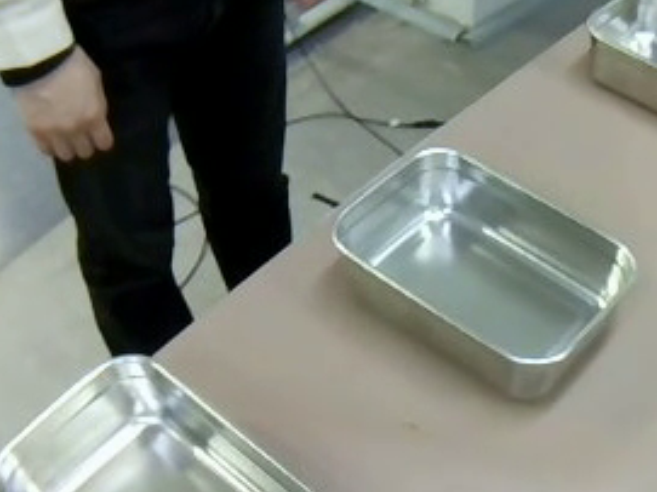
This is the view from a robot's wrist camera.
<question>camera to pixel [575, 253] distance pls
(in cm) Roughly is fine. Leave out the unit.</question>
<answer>59</answer>
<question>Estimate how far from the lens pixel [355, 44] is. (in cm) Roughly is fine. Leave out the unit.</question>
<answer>241</answer>
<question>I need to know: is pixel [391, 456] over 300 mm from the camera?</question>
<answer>Yep</answer>
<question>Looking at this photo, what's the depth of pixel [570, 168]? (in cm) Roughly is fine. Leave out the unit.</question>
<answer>70</answer>
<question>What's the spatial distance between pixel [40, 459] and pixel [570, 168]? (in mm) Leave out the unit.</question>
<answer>461</answer>
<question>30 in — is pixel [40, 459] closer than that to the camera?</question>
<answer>Yep</answer>
